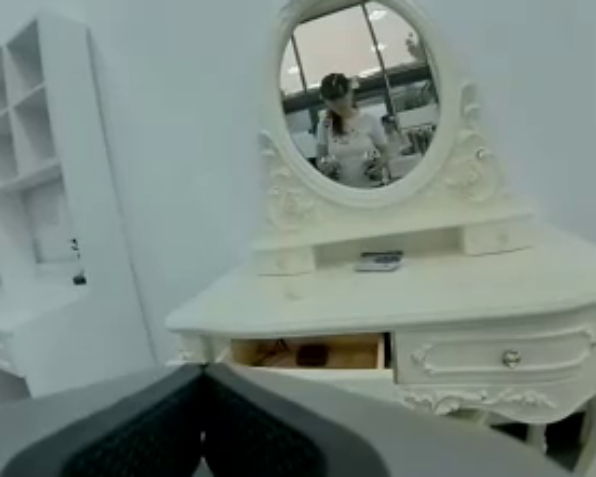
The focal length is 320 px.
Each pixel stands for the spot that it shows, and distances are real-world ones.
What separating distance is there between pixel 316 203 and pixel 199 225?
1.439 ft

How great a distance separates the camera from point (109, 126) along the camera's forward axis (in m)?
1.133

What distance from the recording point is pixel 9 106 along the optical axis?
3.056ft

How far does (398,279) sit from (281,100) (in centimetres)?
61.0

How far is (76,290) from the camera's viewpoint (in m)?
1.071

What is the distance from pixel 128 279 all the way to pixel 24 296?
0.454 m

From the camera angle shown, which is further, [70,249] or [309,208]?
[70,249]

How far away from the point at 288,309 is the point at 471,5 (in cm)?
94.8

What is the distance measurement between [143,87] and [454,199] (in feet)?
3.673

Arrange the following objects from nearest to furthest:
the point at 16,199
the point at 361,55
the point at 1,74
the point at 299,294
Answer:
the point at 299,294
the point at 361,55
the point at 1,74
the point at 16,199

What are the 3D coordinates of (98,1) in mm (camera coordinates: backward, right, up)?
(-1000, -802, 1031)

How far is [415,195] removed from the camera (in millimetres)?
921

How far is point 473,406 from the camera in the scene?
0.591 m

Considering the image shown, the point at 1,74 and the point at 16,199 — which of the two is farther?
the point at 16,199

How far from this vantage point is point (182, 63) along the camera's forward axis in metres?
1.006

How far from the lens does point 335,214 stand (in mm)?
984

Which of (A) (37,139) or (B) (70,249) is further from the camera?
(B) (70,249)

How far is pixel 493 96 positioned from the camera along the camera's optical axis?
83.2 cm

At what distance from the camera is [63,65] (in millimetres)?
932

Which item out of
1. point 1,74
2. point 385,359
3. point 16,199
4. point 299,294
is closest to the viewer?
point 385,359

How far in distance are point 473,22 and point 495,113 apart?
0.256 meters

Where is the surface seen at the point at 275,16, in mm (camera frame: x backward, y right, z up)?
(-906, -37, 699)

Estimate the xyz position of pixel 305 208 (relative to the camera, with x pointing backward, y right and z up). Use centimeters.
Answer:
(-99.1, 2.4, 8.9)
